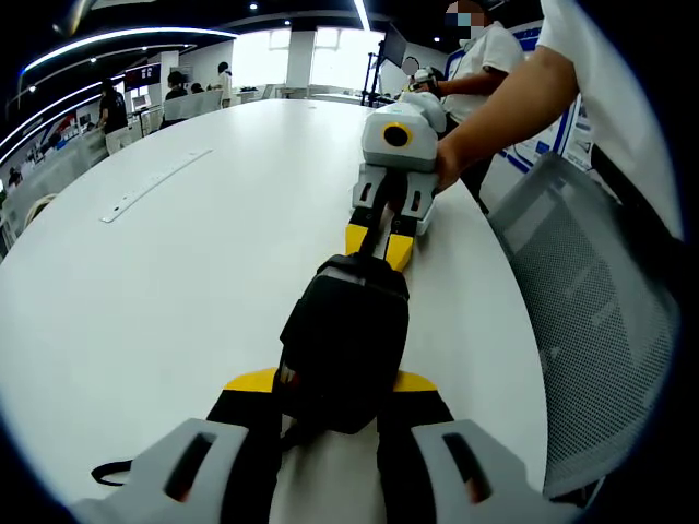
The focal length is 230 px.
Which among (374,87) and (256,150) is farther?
(374,87)

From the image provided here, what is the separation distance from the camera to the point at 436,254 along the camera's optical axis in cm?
24.3

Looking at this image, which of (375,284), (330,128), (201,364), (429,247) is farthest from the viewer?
(330,128)

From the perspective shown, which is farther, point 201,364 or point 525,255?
point 525,255

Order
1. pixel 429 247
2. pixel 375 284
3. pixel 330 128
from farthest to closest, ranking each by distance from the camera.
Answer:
pixel 330 128 > pixel 429 247 > pixel 375 284

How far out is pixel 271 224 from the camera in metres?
0.240

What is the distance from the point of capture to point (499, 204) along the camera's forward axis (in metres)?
0.332

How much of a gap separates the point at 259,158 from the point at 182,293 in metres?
0.313

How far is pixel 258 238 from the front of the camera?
8.75 inches

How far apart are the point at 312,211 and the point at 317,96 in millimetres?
3631

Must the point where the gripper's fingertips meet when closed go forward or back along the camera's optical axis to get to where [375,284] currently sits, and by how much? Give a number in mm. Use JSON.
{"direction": "back", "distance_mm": 34}

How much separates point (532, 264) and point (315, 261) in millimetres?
302

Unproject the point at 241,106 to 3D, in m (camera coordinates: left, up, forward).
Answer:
(0.589, 0.959, 1.041)

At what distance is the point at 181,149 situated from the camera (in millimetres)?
425

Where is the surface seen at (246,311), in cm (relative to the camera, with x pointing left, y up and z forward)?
(7.1, -3.4, 16.2)

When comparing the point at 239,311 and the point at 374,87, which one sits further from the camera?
the point at 374,87

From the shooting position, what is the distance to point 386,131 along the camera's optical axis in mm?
185

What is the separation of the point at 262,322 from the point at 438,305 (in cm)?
14.9

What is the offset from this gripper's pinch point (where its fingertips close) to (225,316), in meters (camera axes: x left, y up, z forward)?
(0.090, 0.021, 0.041)

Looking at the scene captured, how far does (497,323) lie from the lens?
0.184 m

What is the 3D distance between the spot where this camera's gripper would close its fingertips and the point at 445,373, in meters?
0.084

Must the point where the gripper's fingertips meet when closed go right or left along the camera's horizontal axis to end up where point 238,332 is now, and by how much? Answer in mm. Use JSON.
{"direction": "left", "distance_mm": 76}

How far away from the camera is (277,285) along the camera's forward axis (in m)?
0.185

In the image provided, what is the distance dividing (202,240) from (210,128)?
0.660m

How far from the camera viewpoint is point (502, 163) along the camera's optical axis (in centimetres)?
165.0

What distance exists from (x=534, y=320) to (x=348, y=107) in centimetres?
147.5

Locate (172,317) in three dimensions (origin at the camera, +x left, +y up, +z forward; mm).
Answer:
(134, -40, 144)
